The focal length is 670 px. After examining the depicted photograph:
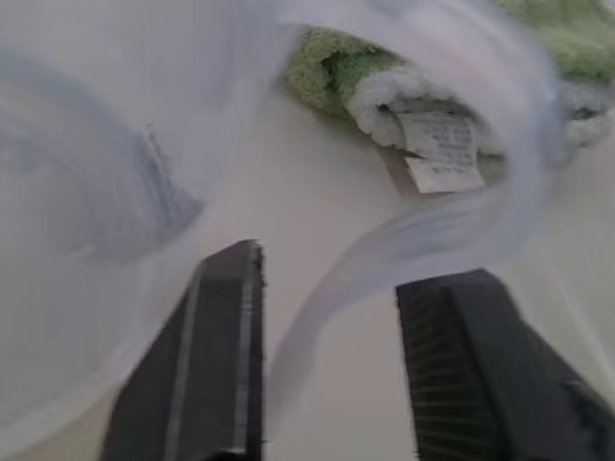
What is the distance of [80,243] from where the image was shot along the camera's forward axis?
13.9cm

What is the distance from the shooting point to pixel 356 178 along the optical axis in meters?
0.206

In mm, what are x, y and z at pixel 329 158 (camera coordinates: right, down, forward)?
(6, -22, 206)

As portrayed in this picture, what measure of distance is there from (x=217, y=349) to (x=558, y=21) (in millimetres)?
236

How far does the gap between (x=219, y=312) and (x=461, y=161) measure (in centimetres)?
17.0

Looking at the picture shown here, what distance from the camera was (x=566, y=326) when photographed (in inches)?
8.10

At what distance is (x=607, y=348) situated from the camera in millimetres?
208

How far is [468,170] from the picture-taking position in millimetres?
229

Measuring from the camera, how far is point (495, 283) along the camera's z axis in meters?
0.081

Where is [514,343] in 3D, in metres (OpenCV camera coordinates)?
(0.021, 0.012, 0.073)

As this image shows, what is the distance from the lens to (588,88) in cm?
24.6

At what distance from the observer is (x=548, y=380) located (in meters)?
0.069

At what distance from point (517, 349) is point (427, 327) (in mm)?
12

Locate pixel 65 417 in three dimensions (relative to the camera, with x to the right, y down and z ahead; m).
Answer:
(-0.044, 0.034, 0.118)

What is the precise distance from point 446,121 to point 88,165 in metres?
0.127

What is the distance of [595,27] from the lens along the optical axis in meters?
0.257

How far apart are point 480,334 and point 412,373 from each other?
1.6cm
